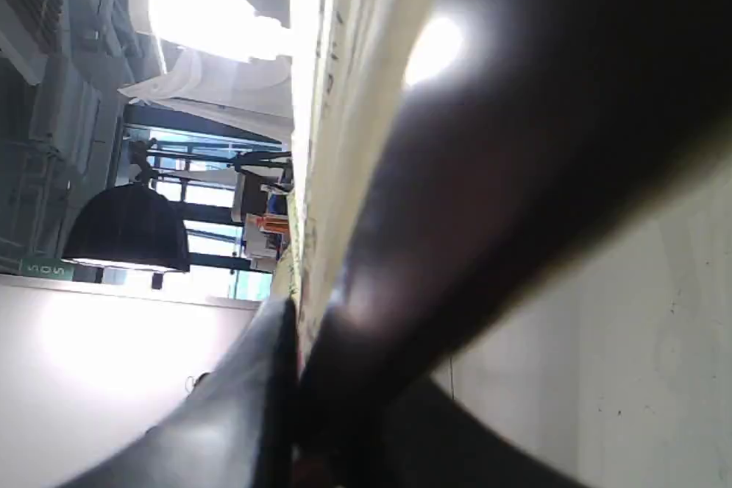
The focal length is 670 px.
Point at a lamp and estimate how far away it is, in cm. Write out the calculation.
Pixel: (129, 231)
Edges: (75, 220), (186, 229)
Apparent span = sqrt((186 - 75)**2 + (229 - 220)**2) = 111 px
Real span ~ 56.9 cm
Distance from the camera = focal length * real span / apparent span = 670 * 56.9 / 111 = 343.5 cm
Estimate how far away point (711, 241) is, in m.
0.437
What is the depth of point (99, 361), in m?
3.566
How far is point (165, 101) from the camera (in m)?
2.806
